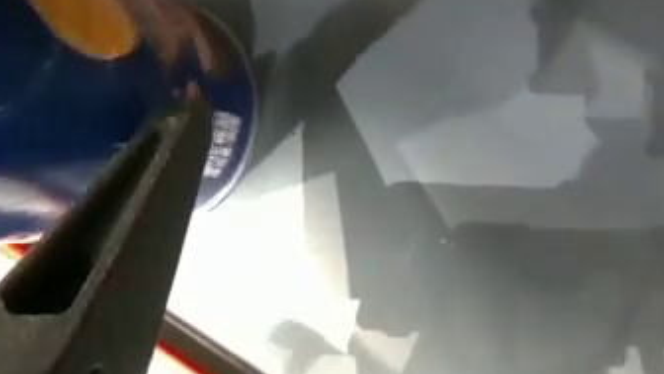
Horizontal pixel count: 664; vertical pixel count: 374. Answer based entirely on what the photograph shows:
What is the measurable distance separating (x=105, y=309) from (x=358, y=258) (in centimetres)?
9.9

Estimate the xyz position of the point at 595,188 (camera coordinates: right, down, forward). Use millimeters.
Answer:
(70, 1, 165)

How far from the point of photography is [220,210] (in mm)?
188

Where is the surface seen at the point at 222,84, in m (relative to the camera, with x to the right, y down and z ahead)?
(-0.026, -0.026, 0.164)

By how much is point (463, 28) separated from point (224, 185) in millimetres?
79

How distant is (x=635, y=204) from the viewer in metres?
0.163

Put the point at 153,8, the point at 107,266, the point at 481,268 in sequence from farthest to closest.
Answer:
the point at 481,268, the point at 153,8, the point at 107,266

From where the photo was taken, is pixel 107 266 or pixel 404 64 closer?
pixel 107 266

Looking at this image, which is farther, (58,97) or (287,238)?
(287,238)

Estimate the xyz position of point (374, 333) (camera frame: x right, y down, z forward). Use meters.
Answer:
(0.012, 0.038, 0.174)

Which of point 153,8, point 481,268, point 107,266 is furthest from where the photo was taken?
point 481,268

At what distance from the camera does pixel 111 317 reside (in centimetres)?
8.6

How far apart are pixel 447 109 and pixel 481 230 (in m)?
0.034

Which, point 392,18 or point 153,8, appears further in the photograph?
point 392,18

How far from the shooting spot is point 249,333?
0.182m

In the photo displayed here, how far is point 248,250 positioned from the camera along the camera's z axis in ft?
0.606

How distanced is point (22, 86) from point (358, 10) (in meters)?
0.108

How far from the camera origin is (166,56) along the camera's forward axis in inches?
5.21

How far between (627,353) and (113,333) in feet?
0.419

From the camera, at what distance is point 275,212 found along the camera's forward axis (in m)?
0.184

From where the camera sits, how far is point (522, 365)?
16.5cm

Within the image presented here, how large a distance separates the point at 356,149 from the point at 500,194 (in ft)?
0.136

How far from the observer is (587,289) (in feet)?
0.536
